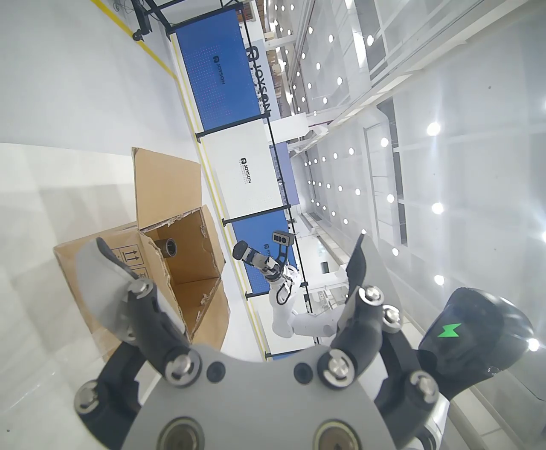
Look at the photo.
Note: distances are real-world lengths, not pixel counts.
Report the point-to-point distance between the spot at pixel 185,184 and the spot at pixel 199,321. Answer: The distance from the spot at pixel 185,184 to the spot at pixel 199,321 is 12.0 inches.
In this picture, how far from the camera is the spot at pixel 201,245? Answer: In this image, the depth of the spot at pixel 201,245 is roughly 24.6 inches.
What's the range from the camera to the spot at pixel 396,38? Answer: The spot at pixel 396,38 has a depth from the camera of 143.8 inches.
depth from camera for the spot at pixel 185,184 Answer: Measured from the camera, the spot at pixel 185,184 is 18.1 inches away.
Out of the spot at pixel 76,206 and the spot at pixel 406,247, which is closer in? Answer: In the comparison between the spot at pixel 76,206 and the spot at pixel 406,247, the closer to the camera is the spot at pixel 76,206.
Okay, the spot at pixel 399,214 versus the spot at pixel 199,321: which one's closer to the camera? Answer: For the spot at pixel 399,214 versus the spot at pixel 199,321, closer to the camera is the spot at pixel 199,321.
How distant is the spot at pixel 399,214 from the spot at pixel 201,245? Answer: Between the spot at pixel 201,245 and the spot at pixel 399,214, the distance is 230.4 inches.
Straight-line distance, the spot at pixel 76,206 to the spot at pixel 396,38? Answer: From the spot at pixel 76,206 to the spot at pixel 396,38 it is 226.8 inches.
